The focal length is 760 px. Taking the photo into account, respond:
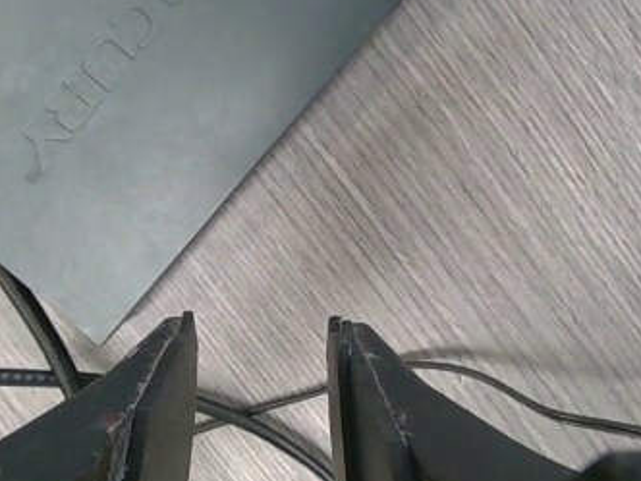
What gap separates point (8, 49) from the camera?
201 millimetres

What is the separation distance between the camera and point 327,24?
199 millimetres

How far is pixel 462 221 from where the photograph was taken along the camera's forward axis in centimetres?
23.4

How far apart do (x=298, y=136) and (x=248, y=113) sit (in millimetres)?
29

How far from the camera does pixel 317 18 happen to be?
199mm

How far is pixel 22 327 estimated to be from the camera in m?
0.242

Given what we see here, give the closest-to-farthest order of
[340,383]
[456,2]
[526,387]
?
[340,383] → [456,2] → [526,387]

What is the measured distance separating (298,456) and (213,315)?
0.173 feet

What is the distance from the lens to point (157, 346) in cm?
12.3

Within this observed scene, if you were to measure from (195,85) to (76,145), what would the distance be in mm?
37

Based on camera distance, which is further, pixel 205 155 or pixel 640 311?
pixel 640 311

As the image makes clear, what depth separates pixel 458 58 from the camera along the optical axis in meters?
0.225

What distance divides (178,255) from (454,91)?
9.5cm

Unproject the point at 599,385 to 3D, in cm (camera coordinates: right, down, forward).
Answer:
(8.8, 4.6, 24.3)

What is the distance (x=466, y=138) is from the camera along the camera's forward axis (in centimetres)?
22.9

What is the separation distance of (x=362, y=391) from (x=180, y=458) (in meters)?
0.033

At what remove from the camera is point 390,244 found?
235 millimetres

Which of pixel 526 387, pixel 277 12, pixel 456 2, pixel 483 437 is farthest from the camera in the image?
pixel 526 387

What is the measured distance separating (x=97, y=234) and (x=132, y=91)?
41 millimetres

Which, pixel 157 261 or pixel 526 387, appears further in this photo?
pixel 526 387

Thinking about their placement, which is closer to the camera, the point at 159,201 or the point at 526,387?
the point at 159,201

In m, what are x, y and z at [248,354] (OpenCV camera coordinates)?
(-0.023, 0.037, 0.242)

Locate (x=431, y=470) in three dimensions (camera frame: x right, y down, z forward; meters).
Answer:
(0.011, 0.022, 0.074)
